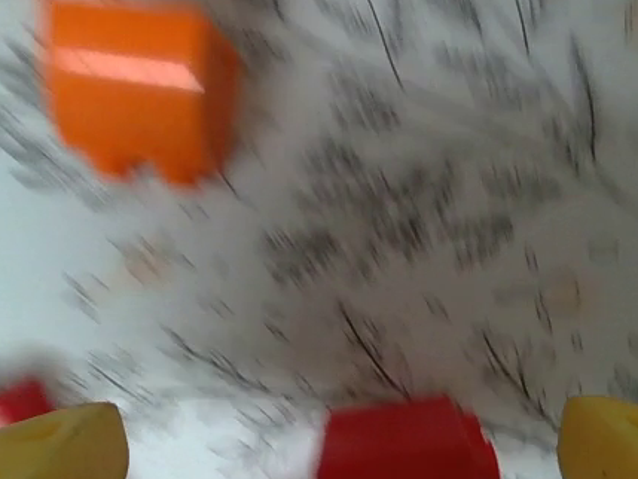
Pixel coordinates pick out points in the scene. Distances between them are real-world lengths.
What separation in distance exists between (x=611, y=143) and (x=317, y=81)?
6.9 centimetres

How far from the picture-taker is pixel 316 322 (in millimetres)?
136

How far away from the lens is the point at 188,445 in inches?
5.48

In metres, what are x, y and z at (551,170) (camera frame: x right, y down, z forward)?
(0.053, -0.016, 0.130)

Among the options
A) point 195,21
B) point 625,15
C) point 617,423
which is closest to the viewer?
point 617,423

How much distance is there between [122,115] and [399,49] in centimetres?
6.4

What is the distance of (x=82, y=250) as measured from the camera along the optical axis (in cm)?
14.1

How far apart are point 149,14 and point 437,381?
9.8cm

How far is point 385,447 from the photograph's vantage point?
11.0 centimetres

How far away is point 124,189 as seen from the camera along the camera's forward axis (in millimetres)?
139

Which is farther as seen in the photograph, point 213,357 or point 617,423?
point 213,357

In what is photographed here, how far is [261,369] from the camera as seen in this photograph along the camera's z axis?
0.137m

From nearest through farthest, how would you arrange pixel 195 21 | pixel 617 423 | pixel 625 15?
pixel 617 423, pixel 195 21, pixel 625 15

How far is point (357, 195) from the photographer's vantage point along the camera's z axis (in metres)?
0.134

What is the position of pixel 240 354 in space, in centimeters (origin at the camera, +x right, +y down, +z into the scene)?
(-1.8, 2.7, 13.8)

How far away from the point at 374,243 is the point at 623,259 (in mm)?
57

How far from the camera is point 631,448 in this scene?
73 mm

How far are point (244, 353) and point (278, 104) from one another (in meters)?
0.059

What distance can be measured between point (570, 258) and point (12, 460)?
113mm

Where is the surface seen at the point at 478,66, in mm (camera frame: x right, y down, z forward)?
(37, -40, 131)

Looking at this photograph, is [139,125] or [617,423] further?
[139,125]

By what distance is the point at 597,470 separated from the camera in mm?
83

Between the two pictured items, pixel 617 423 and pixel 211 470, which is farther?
pixel 211 470
